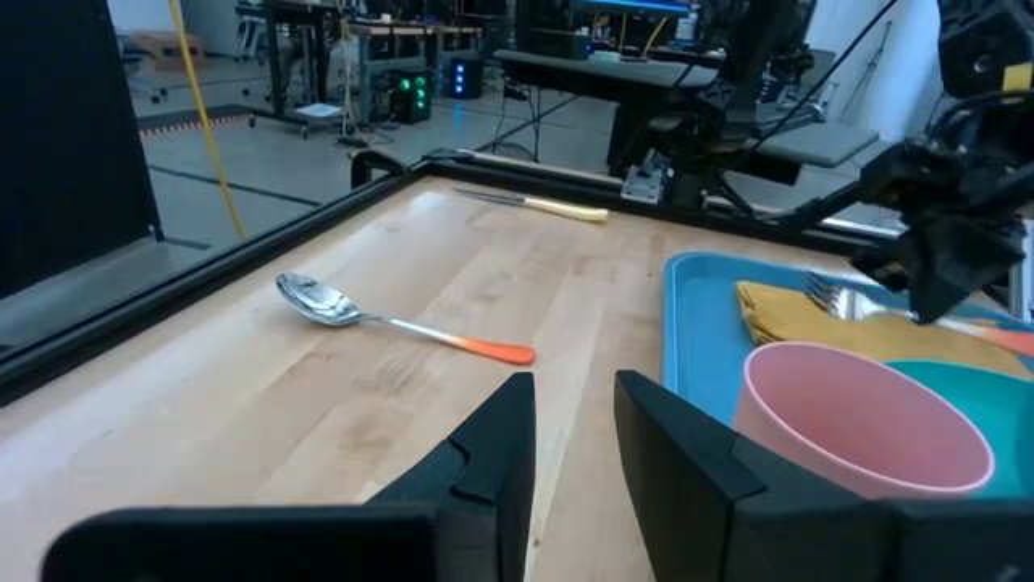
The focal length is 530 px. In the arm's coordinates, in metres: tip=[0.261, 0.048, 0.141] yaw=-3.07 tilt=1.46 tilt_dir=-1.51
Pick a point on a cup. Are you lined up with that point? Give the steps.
Cup: at (865, 422)
Where the gripper would land if it went straight down: below the picture
Error right in the picture ≈ 0.140 m
Error up in the picture ≈ 0.081 m
Picture right, in the arm's axes = (cos(yaw), sin(yaw)) = (cos(-3.07), sin(-3.07)) = (-0.997, -0.072)
Picture up, in the arm's axes = (-sin(yaw), cos(yaw)) = (0.072, -0.997)
Move = error right × picture right + error up × picture up = 0.140 × (-0.997, -0.072) + 0.081 × (0.072, -0.997) = (-0.134, -0.091) m
New position = tip + move = (0.261, 0.048) + (-0.134, -0.091) = (0.127, -0.043) m
Distance to move = √((-0.134)² + (-0.091)²) = 0.162 m
Lined up (within 0.02 m)? 0.162 ≥ 0.02, so no
